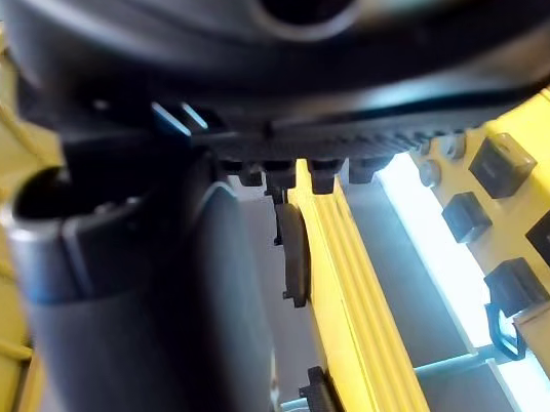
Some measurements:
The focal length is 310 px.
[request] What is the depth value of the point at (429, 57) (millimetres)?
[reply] 47 mm.
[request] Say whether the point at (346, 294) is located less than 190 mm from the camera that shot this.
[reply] Nope.
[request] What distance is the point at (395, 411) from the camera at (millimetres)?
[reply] 272 mm.
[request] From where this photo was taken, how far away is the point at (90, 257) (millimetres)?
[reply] 42 mm.
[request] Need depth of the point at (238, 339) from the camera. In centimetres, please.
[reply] 6.3 cm.
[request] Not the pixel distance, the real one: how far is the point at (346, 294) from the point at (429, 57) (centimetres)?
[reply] 30.8 cm.
